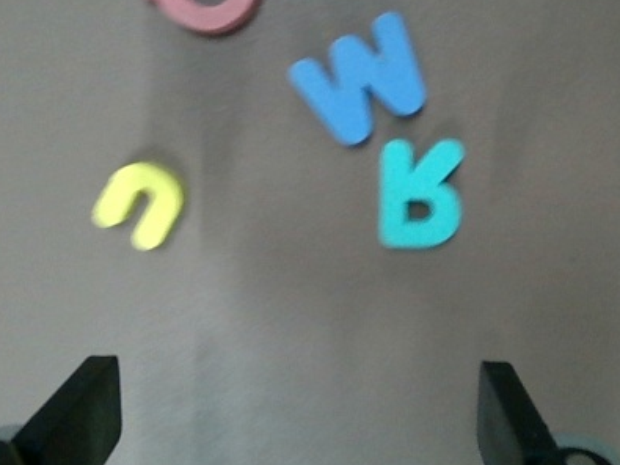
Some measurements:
Still short of the teal letter located at <408, 183> after the jaws advance 2.2 inches straight ahead? Reply YES or NO. NO
Does reaching the teal letter located at <408, 183> mean moving the hand left or right? right
what's the in-plane offset to the blue zigzag letter located at <388, 73> from the tool tip's line
Use inches. right: 1 and up: 3
if the hand moves 2 inches straight ahead, does it still fall short of the blue zigzag letter located at <388, 73>
Reply YES or NO. NO
